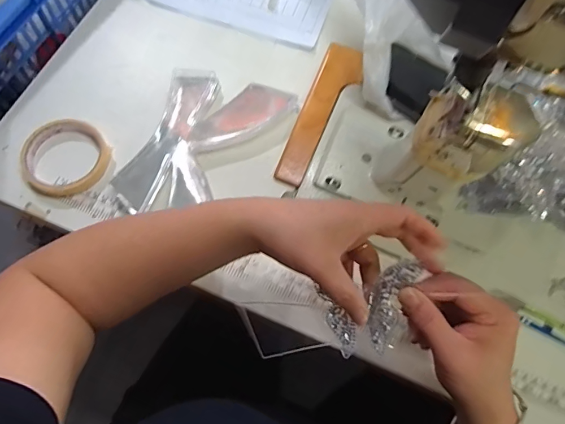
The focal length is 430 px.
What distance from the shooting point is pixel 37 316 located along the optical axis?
0.301 meters

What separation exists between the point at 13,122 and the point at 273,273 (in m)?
0.341

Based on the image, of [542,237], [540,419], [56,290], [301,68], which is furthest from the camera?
[301,68]

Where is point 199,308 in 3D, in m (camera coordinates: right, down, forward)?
(-0.122, 0.141, 0.631)

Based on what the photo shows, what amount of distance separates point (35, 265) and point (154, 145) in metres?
0.194

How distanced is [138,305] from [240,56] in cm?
34.9

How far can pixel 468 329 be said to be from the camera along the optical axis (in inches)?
12.38

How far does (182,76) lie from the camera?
0.502 metres

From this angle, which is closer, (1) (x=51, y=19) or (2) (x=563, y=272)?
(2) (x=563, y=272)

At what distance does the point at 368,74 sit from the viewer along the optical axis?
0.468 meters

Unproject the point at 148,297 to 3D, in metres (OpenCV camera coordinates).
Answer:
(-0.111, 0.070, 0.356)

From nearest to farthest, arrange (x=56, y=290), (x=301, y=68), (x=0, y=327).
(x=0, y=327) → (x=56, y=290) → (x=301, y=68)

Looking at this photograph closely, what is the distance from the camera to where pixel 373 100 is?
0.485 meters

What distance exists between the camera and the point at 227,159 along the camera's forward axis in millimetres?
494

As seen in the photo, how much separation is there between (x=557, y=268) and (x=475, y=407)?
23.1 cm

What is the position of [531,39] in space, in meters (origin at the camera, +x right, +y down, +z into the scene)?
(0.132, -0.091, 0.228)

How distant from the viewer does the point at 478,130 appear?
31.5 centimetres

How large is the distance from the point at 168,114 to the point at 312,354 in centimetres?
39.4

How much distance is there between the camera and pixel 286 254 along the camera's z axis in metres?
0.312

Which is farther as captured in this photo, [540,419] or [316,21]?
[316,21]

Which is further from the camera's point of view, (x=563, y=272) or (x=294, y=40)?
(x=294, y=40)

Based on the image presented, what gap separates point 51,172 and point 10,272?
19.6 centimetres

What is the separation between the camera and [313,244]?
12.14 inches
